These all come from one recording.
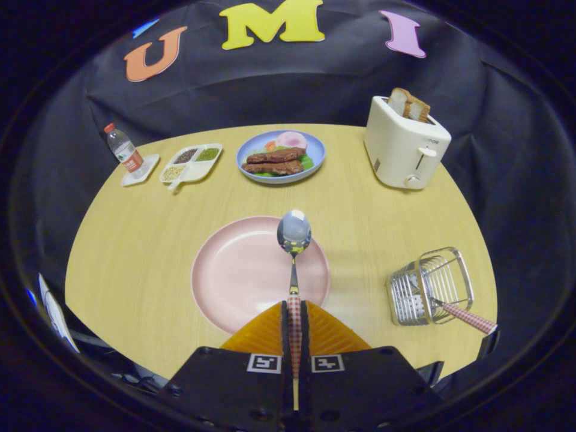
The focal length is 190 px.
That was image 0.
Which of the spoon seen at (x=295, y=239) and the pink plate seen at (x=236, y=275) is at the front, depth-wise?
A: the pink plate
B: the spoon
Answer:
B: the spoon
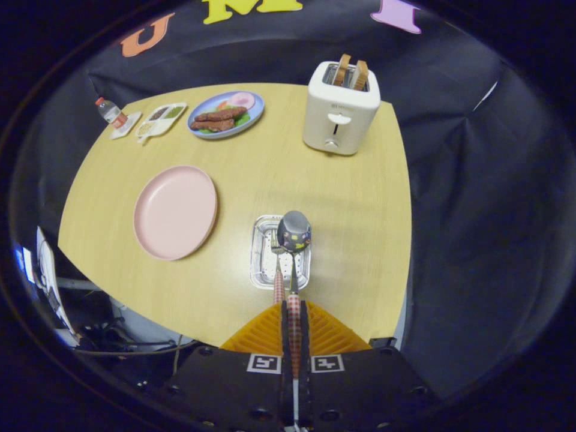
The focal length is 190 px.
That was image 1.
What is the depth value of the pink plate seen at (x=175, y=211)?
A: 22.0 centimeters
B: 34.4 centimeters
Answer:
B: 34.4 centimeters
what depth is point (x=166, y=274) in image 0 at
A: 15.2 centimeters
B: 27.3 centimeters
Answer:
B: 27.3 centimeters
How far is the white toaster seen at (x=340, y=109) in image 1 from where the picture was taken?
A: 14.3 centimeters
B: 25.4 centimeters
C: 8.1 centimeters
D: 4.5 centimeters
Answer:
B: 25.4 centimeters
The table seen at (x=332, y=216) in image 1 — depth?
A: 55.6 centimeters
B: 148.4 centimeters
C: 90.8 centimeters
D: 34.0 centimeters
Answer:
D: 34.0 centimeters
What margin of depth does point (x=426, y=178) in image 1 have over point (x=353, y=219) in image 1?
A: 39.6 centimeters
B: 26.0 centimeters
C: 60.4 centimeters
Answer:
A: 39.6 centimeters
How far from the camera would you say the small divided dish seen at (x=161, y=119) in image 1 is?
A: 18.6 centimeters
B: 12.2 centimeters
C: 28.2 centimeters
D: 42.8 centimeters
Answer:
D: 42.8 centimeters
